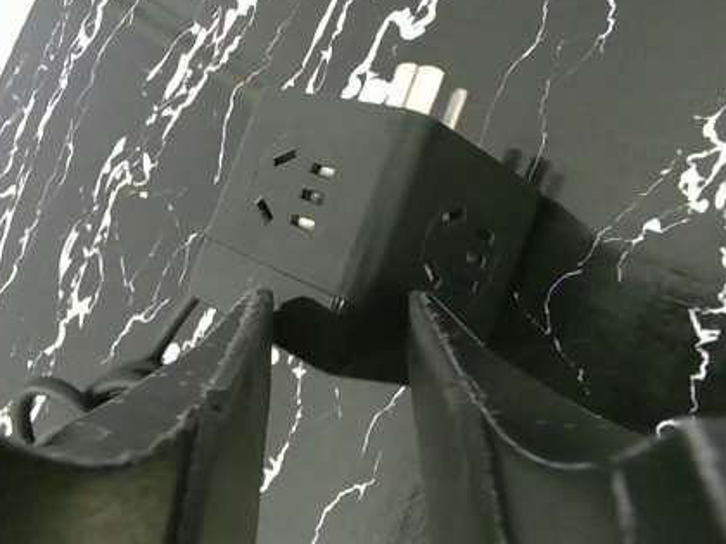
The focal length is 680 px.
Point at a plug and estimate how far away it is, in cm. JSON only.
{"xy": [360, 204], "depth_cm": 14.1}
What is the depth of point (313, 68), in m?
0.264
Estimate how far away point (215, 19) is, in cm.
32.5
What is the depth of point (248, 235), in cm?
15.8
